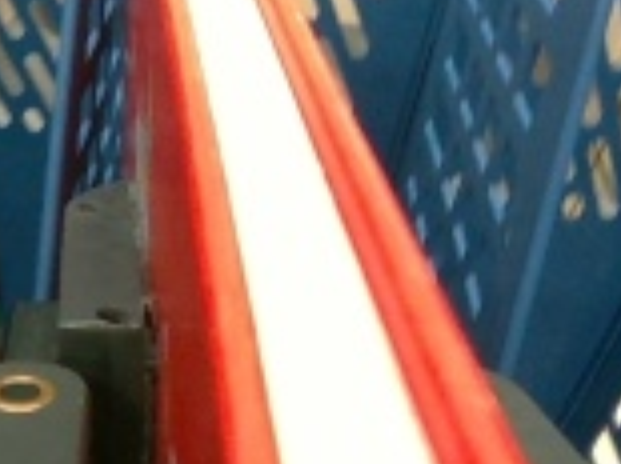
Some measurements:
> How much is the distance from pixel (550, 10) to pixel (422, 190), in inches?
Roughly 3.1 inches.
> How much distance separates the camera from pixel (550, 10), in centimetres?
Roughly 16.3 centimetres.
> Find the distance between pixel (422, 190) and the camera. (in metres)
Roughly 0.237 metres.
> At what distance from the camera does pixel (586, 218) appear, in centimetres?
Roughly 28.0 centimetres.
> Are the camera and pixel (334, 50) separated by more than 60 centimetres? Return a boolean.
False
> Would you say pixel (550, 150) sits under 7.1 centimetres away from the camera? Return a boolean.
False
